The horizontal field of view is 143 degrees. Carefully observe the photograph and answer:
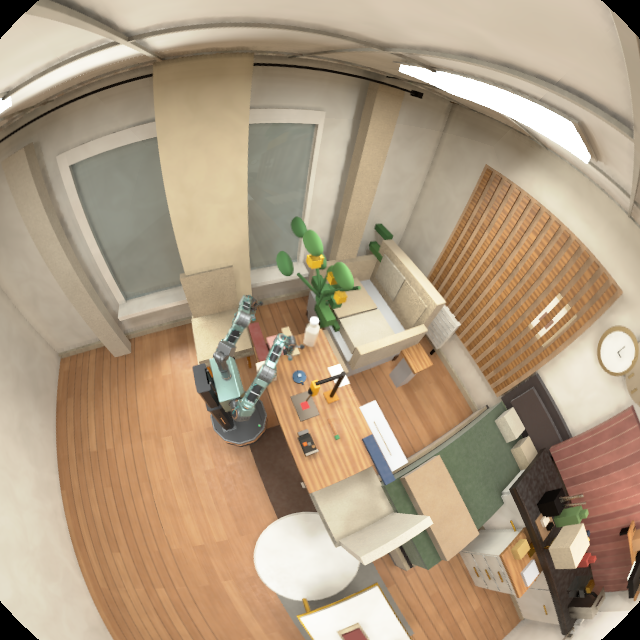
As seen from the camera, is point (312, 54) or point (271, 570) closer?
point (312, 54)

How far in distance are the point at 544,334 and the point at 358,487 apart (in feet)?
7.268

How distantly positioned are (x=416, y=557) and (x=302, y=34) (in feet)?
11.233

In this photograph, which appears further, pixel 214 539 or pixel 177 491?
pixel 177 491

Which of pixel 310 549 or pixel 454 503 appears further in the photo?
pixel 310 549

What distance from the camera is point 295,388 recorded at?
6.633 ft

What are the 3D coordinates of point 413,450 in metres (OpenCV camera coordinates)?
(1.066, 1.488, 2.537)

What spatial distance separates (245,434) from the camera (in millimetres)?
2192

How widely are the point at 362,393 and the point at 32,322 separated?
4354 millimetres

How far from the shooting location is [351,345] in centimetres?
260.5

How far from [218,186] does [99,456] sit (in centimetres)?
307.0

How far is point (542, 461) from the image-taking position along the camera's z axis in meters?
1.617

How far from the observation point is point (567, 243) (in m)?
1.398

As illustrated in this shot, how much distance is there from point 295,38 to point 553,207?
235.9cm

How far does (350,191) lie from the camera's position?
2285 mm

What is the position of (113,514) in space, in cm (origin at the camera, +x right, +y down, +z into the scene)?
(-217.2, 204.6, 150.2)

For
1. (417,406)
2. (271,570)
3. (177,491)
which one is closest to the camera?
(271,570)

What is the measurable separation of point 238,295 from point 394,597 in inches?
146.44

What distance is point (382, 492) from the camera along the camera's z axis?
1.794m

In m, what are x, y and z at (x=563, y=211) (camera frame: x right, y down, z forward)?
(2.135, -0.951, 1.378)

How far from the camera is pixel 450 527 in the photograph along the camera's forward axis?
1.457 m

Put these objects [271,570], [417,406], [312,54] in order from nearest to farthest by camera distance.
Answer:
[312,54], [271,570], [417,406]

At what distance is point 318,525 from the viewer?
6.289 ft
